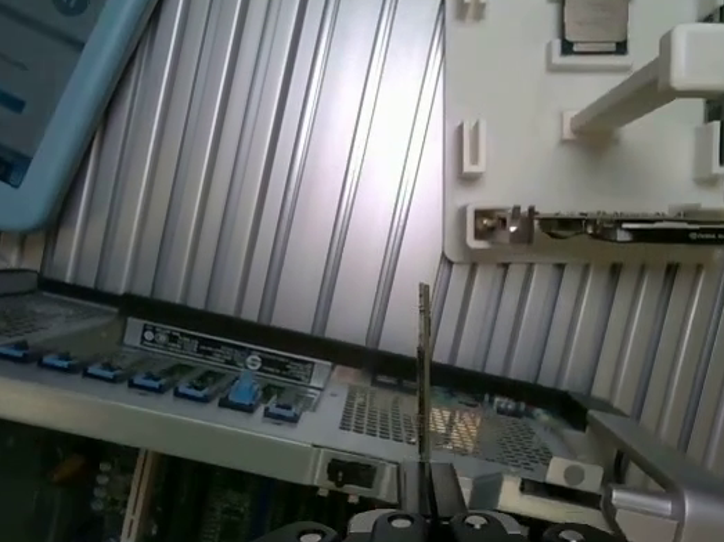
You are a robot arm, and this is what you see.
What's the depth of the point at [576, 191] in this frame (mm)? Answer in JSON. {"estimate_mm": 372}
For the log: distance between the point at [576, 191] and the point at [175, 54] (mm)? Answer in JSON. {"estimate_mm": 296}
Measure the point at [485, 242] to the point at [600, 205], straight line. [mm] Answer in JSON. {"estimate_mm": 96}
